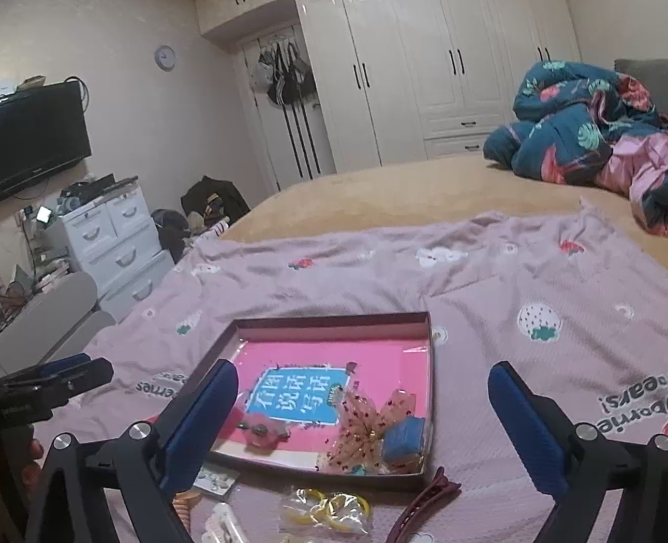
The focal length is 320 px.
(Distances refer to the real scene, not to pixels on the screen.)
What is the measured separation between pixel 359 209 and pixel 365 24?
2109mm

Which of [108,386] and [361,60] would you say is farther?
[361,60]

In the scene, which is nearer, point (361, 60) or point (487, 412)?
point (487, 412)

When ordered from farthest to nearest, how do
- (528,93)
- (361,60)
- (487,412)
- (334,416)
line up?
(361,60), (528,93), (334,416), (487,412)

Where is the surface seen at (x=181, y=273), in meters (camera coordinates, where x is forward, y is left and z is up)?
(0.818, 0.427, -0.003)

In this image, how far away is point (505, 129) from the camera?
3.624 ft

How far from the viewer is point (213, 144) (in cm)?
263.1

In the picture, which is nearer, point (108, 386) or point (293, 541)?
point (293, 541)

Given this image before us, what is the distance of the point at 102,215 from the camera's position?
1.232 m

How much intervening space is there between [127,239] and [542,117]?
1.976 meters

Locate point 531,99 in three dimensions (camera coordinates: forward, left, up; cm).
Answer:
(99.1, -79.9, 72.7)

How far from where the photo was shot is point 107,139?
152.5 cm

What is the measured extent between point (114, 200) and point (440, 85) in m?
2.428

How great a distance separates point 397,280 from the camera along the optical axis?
1.738 feet

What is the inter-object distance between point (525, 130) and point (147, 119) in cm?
236.4

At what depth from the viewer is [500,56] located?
1.893 m

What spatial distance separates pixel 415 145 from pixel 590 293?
94.45 inches

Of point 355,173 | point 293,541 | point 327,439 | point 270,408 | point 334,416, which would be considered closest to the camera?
point 293,541

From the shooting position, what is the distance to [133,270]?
55.07 inches

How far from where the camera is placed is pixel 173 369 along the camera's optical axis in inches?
17.84

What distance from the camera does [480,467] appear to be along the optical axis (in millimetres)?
220

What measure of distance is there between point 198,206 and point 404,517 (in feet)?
7.825

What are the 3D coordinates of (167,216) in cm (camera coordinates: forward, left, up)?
(175.5, 103.6, 33.8)
